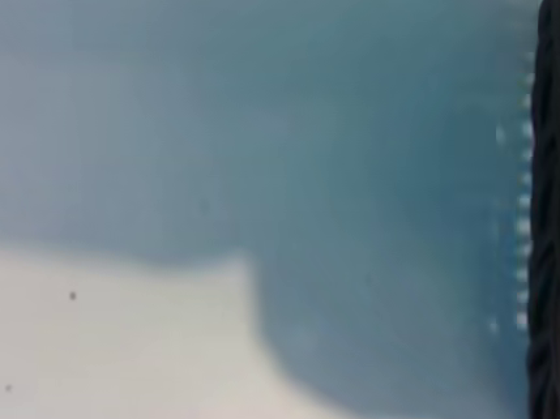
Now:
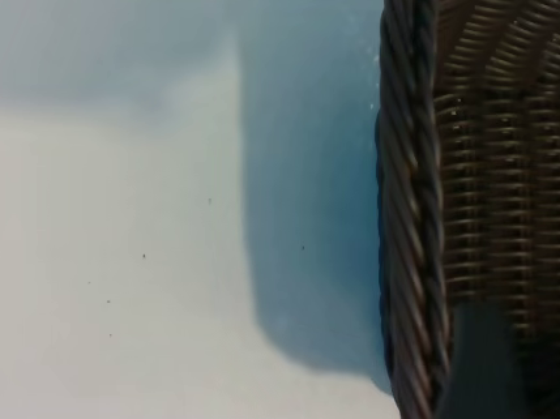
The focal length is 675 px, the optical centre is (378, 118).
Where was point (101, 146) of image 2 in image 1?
[13, 81]
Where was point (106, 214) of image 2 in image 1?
[29, 209]
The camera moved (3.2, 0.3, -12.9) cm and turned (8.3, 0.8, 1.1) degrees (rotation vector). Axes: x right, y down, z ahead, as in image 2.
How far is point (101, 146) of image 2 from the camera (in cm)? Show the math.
Same point in image 1: (13, 81)
Lens distortion: small
With the camera's turn undone = (13, 81) rotated by (-8.3, -0.8, -1.1) degrees = (0, 186)
Disparity in x = 0 − 101 = -101 px
Pixels from centre = 0 − 378 = -378 px
Depth = (focal length × move right − pixels from centre × move ahead) / disparity = (675 × 3.2 − (-378) × (-12.9)) / (-101) = (2160 − 4876.2) / (-101) = -2716.2 / (-101) = 26.9 cm
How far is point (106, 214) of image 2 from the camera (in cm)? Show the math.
Same point in image 1: (29, 209)
Lens distortion: small
With the camera's turn undone = (29, 209) rotated by (-8.3, -0.8, -1.1) degrees = (8, 320)
Disparity in y = 320 − 214 = 106 px
Pixels from centre = 320 − 118 = 202 px
Depth = (focal length × move down − pixels from centre × move ahead) / disparity = (675 × 0.3 − 202 × (-12.9)) / 106 = (202.5 − (-2605.8)) / 106 = 2808.3 / 106 = 26.5 cm
